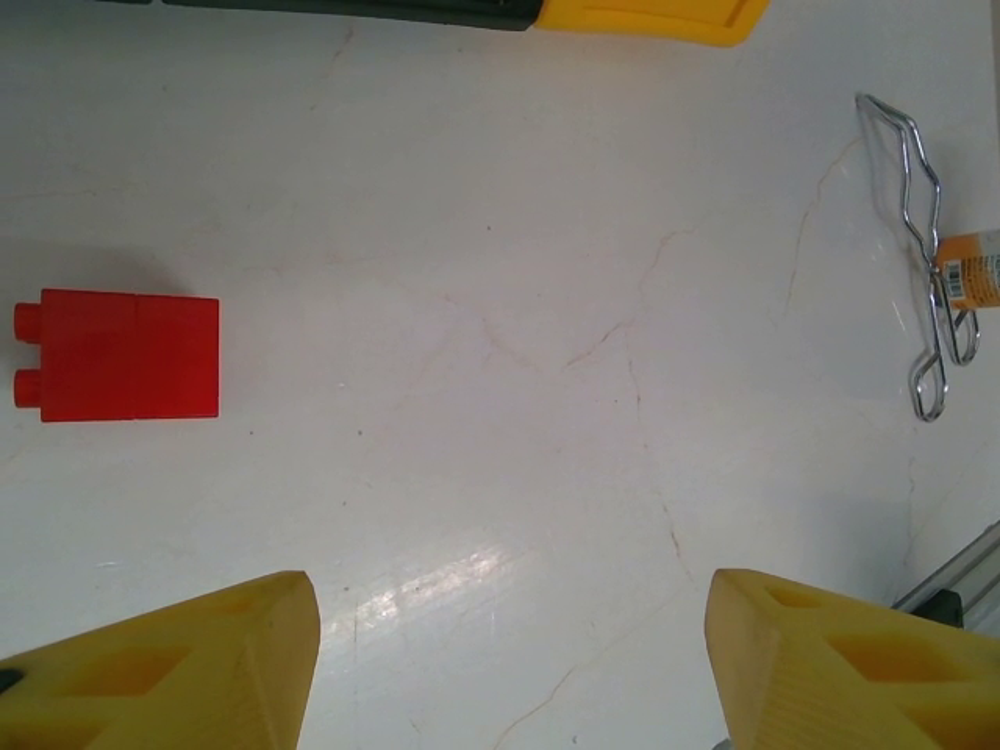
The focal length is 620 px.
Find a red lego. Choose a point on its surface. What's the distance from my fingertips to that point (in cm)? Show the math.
Where the fingertips would meet: at (511, 602), depth ≈ 9.4 cm
Red lego: at (122, 355), depth ≈ 15.0 cm
Forward = object depth - fingertip depth = 15.0 - 9.4 = 5.6 cm
Right of the fingertips ≈ -9.4 cm
Down from the fingertips ≈ -3.9 cm
Distance = √(forward² + right² + down²) = √(5.6² + (-9.4)² + (-3.9)²) = 11.6 cm
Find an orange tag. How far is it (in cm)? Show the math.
Location: (971, 257)
Opposite edges: (968, 235), (968, 308)
Apparent span = 308 - 235 = 73 px
True span ≈ 5.0 cm
Distance from the camera = focal length · true span / apparent span = 620 · 5.0 / 73 = 42.5 cm
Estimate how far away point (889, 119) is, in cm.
38.2
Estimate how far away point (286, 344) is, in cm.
20.1
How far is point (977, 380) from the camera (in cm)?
48.3
